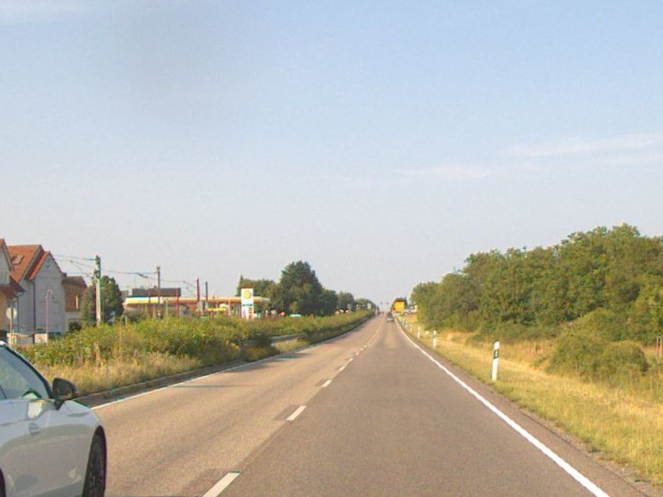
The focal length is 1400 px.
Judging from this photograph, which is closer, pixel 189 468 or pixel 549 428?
pixel 189 468

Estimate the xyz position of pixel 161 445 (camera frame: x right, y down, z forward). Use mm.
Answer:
(-2147, 2370, 17668)

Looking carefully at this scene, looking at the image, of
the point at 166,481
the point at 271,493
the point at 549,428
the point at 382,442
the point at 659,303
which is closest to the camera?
the point at 271,493

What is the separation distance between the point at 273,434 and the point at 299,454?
2.98 metres

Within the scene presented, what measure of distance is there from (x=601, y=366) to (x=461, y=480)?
34745mm

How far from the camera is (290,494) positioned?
12685 mm

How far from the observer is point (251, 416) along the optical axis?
77.2 ft

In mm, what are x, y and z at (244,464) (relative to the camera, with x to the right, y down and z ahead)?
(-965, 2278, 15421)

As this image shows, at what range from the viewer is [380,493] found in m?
12.6

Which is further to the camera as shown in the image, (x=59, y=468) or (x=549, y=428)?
(x=549, y=428)

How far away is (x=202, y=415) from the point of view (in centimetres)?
2354

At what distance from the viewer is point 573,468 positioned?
49.9ft

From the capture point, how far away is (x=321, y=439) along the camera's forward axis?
18798 mm

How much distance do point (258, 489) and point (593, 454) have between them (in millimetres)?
5979

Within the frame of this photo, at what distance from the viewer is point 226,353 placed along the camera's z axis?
162 ft

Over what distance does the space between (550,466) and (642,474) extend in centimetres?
101

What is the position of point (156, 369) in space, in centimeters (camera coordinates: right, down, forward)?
(-440, 292, 3537)

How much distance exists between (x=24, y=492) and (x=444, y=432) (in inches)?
470

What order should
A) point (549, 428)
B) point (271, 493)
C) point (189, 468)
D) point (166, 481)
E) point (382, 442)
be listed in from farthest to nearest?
point (549, 428), point (382, 442), point (189, 468), point (166, 481), point (271, 493)

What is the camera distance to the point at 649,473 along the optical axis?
14.9 m

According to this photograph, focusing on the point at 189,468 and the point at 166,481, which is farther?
the point at 189,468

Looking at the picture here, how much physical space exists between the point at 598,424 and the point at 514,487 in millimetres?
9294

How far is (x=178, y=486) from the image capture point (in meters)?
13.3
